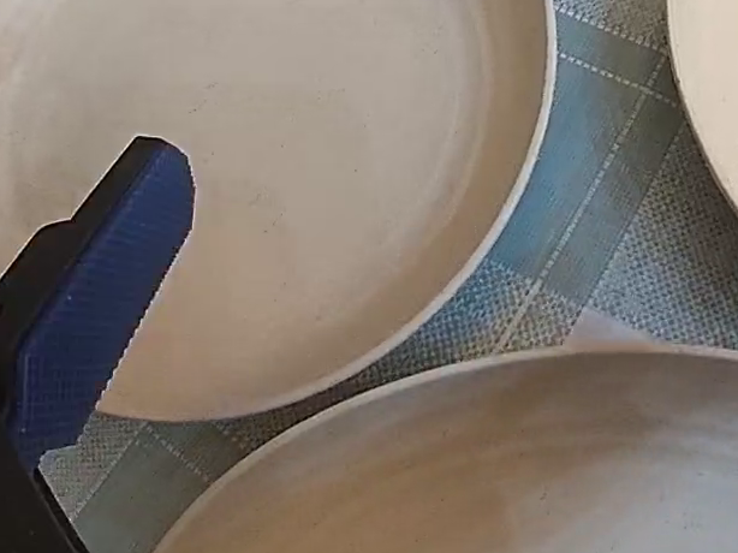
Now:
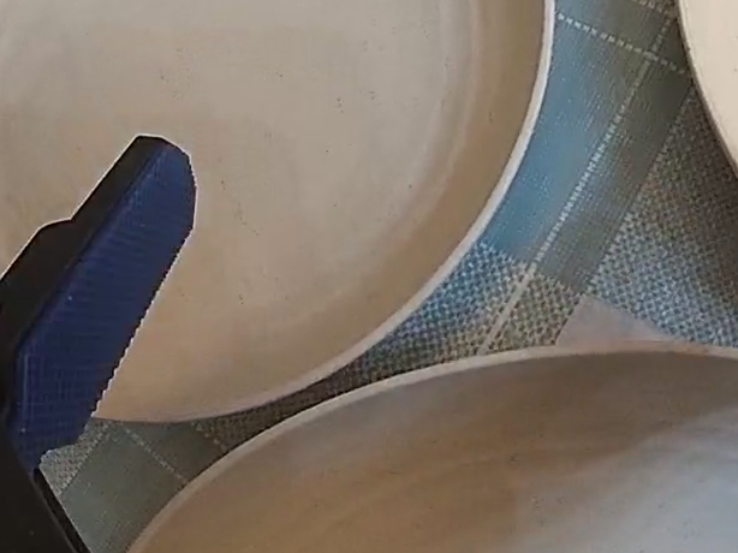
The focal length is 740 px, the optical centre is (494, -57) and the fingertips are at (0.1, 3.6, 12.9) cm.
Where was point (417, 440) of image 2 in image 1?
[428, 436]
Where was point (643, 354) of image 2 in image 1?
[641, 355]
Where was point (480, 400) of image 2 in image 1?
[488, 398]
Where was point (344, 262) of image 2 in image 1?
[360, 278]
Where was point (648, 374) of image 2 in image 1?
[646, 375]
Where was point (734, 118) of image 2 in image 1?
[724, 145]
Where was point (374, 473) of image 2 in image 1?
[386, 467]
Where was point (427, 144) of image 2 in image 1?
[437, 167]
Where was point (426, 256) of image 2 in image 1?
[436, 271]
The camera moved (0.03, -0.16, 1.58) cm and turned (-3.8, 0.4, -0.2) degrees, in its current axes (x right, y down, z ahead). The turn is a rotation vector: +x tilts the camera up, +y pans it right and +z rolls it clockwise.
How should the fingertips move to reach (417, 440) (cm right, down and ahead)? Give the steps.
Match in image 1: (428, 436)
Lens distortion: noticeable, but triangulation still works here
Corrected for the turn = (428, 436) rotated by (3.8, -0.4, 0.2) degrees = (424, 368)
Shift in y = 368 - 440 = -72 px
Pixels from centre = 368 - (-57) = 425 px
Depth = (focal length * move down - pixels from centre * move ahead) / shift = (740 * (-0.16) - 425 * 1.58) / (-72) = (-118.4 - 671.5) / (-72) = -789.9 / (-72) = 11.0 cm
Right of the camera ~ -1.4 cm
Down from the camera ~ 8.9 cm
Offset = (right, down, depth) - fingertips = (-1.4, 8.9, 11.0) - (0.1, 3.6, 12.9) = (-1.5, 5.3, -1.9) cm
Between the fingers? no
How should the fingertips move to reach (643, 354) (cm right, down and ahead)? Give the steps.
Match in image 1: (641, 355)
Lens distortion: noticeable, but triangulation still works here
Corrected for the turn = (641, 355) rotated by (3.8, -0.4, 0.2) degrees = (629, 293)
Shift in y = 293 - 354 = -61 px
Pixels from centre = 293 - (-57) = 350 px
Depth = (focal length * move down - pixels from centre * move ahead) / shift = (740 * (-0.16) - 350 * 1.58) / (-61) = (-118.4 - 553) / (-61) = -671.4 / (-61) = 11.0 cm
Right of the camera ~ 2.5 cm
Down from the camera ~ 7.0 cm
Offset = (right, down, depth) - fingertips = (2.5, 7.0, 11.0) - (0.1, 3.6, 12.9) = (2.4, 3.4, -1.9) cm
Between the fingers? no
